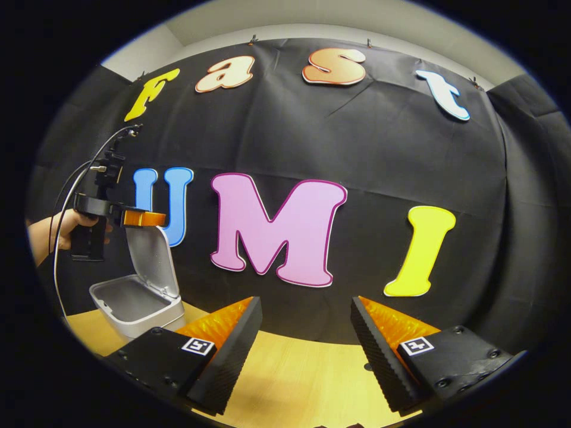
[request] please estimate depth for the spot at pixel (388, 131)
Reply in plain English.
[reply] Somewhere near 38.8 centimetres.
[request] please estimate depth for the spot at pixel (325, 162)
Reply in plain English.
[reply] Somewhere near 42.5 centimetres.
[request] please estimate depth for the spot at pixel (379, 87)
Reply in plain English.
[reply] Somewhere near 38.0 centimetres.
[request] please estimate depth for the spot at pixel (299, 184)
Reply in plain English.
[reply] Somewhere near 43.6 centimetres.
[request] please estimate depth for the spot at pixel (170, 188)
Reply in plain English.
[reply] Somewhere near 51.9 centimetres.
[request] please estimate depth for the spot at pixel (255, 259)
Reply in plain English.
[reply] Somewhere near 48.8 centimetres.
